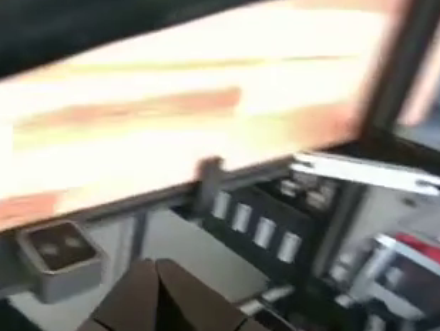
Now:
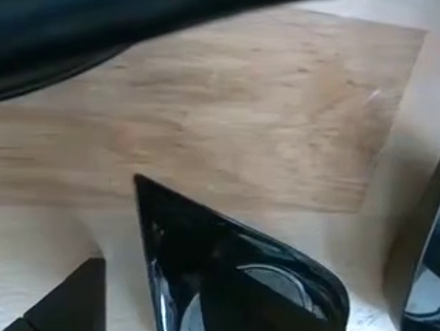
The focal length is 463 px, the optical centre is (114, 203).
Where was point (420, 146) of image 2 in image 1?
out of view
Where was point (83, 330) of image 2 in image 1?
on the gripper
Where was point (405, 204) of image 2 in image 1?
out of view
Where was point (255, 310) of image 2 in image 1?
on the gripper
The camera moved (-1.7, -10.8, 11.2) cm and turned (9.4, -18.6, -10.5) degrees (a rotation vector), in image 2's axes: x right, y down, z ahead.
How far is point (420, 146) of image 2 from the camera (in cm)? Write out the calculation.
Same point in image 1: out of view, so can't triangulate
Estimated depth ~ 11.7 cm
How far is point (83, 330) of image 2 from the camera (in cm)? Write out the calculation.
Same point in image 1: it moves with the camera, so can't triangulate
Estimated depth ~ 7.2 cm
